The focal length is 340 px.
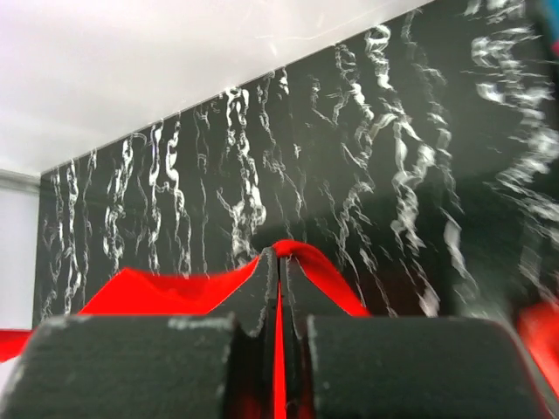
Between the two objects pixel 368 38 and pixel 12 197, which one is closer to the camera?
pixel 368 38

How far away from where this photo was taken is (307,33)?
428 mm

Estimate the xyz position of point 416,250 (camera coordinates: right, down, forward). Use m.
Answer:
(0.141, 0.039, 0.361)

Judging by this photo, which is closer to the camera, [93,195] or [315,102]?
[315,102]

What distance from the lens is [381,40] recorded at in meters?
0.42

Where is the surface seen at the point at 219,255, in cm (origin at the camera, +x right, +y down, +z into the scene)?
(-8.8, 5.9, 47.7)

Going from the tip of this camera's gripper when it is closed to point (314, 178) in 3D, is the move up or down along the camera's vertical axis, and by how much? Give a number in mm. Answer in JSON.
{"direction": "up", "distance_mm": 63}

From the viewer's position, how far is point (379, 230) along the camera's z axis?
1.254ft

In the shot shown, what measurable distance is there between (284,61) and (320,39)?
5.9cm

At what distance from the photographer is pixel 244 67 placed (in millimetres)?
477

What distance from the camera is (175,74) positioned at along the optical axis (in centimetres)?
47.4

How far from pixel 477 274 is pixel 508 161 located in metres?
0.12

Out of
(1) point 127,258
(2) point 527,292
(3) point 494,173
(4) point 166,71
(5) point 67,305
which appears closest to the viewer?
(2) point 527,292

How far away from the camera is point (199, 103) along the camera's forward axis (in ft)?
1.79

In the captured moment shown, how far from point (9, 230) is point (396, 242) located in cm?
75.6

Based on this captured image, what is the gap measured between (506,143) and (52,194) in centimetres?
78.1

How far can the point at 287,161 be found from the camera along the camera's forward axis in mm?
452

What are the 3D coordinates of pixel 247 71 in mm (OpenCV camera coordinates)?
(-51, -203, 487)

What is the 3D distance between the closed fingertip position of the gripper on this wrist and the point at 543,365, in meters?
0.22

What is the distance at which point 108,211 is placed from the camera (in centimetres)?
60.3

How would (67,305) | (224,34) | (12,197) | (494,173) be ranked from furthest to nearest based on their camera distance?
1. (12,197)
2. (67,305)
3. (224,34)
4. (494,173)

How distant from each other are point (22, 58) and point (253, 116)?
0.946 feet

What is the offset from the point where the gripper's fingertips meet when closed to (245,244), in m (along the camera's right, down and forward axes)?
(-0.048, 0.023, 0.311)

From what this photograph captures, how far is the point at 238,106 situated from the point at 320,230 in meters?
0.23

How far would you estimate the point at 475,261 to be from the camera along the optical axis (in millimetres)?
334

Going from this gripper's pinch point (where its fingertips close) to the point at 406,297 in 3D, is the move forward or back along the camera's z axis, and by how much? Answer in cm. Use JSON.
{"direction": "forward", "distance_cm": 20.9}

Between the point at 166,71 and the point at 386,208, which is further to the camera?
the point at 166,71
